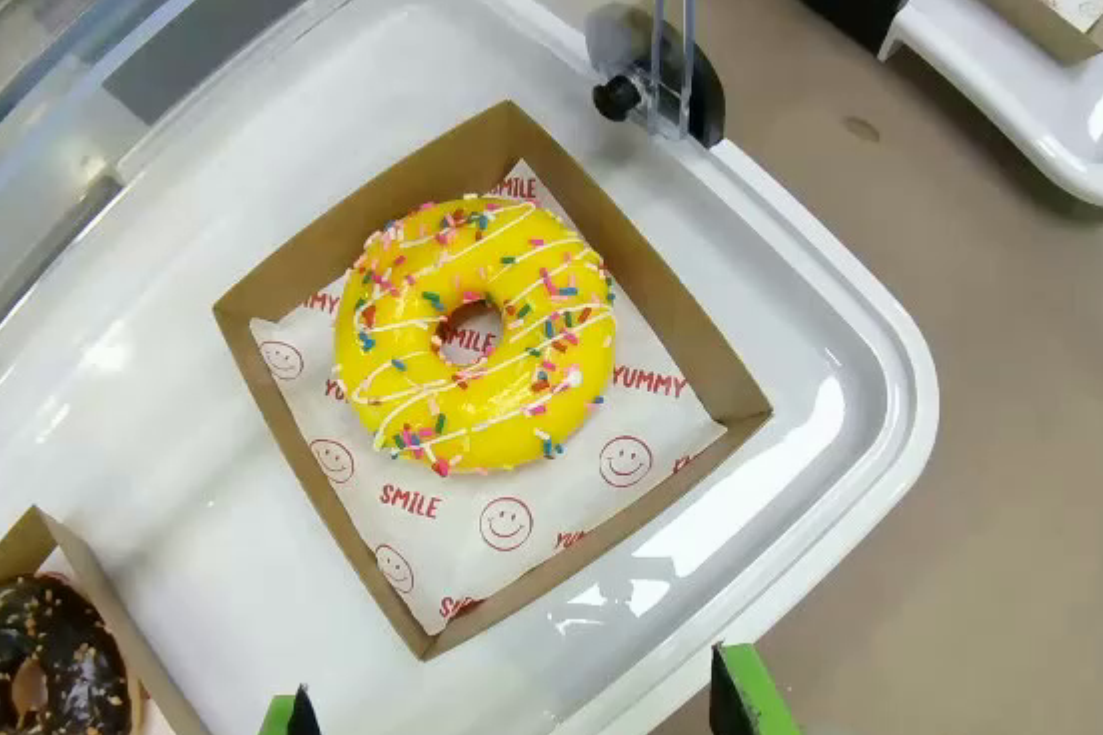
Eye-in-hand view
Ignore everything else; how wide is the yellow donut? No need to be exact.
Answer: 9 cm
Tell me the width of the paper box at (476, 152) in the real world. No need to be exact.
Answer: 14 cm
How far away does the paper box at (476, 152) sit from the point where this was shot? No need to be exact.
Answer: 24 cm
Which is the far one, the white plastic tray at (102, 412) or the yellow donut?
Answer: the white plastic tray
